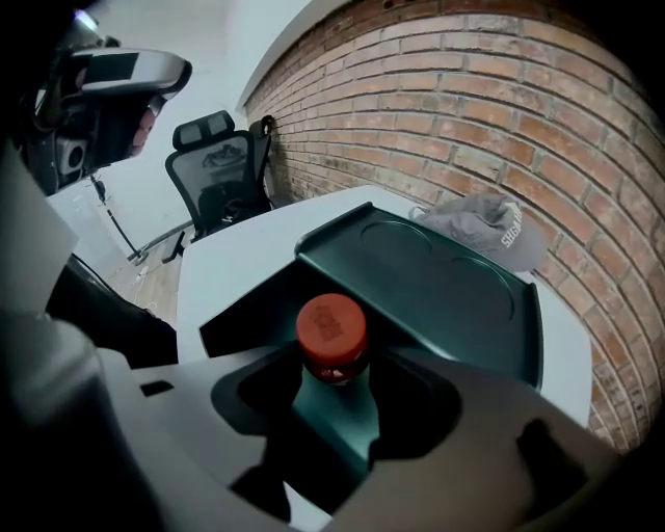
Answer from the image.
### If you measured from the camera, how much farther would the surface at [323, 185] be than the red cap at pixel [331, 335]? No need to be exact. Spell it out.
Seventy-two centimetres.

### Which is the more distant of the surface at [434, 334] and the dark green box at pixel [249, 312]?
The dark green box at pixel [249, 312].

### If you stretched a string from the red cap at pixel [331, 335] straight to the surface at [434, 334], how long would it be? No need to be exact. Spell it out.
Eight centimetres.

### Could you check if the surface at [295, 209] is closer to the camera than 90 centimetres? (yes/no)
Yes.

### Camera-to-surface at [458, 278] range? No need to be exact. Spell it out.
Thirteen centimetres.

